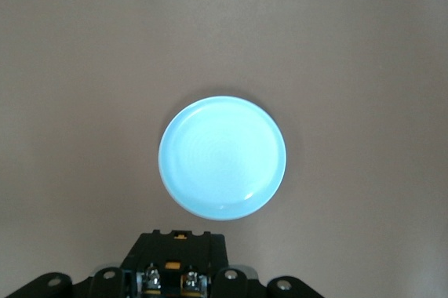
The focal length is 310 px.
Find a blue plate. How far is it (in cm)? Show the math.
Position in the image: (222, 157)
Edges: (170, 123), (275, 193)
Span in the image = sqrt((275 - 170)^2 + (193 - 123)^2) = 126 px
True span ≈ 18.6 cm
Distance from the camera = focal length * true span / span in the image = 310 * 18.6 / 126 = 45.8 cm
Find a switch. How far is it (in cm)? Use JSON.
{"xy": [173, 281], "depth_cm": 11.5}
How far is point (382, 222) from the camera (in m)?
0.470
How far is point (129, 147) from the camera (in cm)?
47.4
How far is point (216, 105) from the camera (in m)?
0.442
